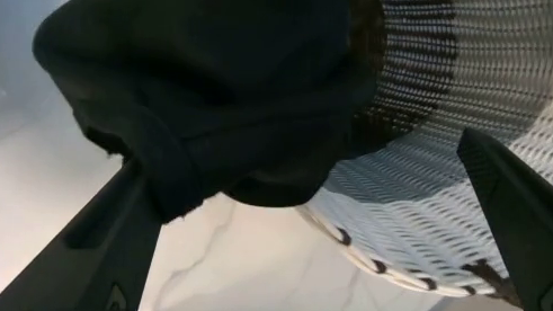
1. Is the spot at pixel column 366, row 153 or is the spot at pixel column 190, row 268 the farther one from the camera?
The spot at pixel column 190, row 268.
2. Give me the range from the camera to the spot at pixel column 259, row 245. [millimeters]
757 mm.
3. Would the spot at pixel column 523, row 115 be more than 330 mm from the camera in this shot? True or false?
True.
4. How far does the camera sit from the spot at pixel column 347, row 167 (millimeters)?
497 mm.
